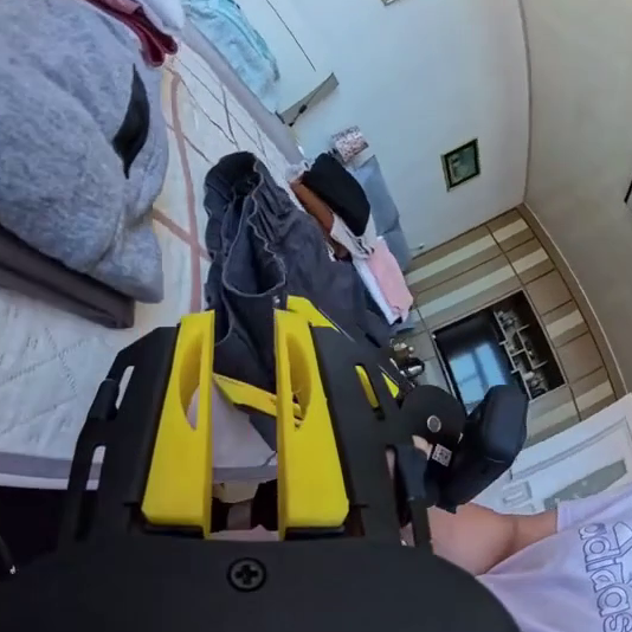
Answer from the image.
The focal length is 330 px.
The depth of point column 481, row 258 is 446 centimetres.
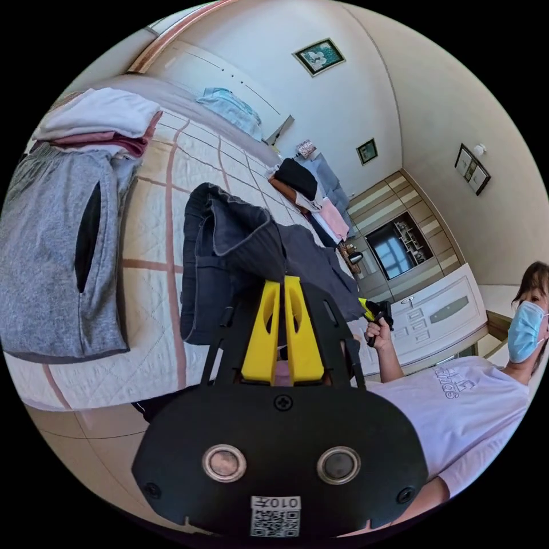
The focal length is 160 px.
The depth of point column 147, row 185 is 22 centimetres.
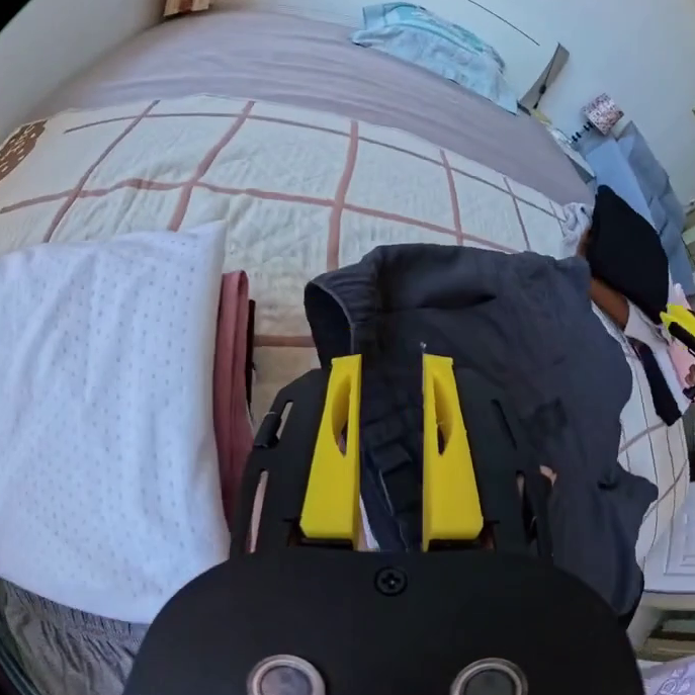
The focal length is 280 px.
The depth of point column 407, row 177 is 42 centimetres.
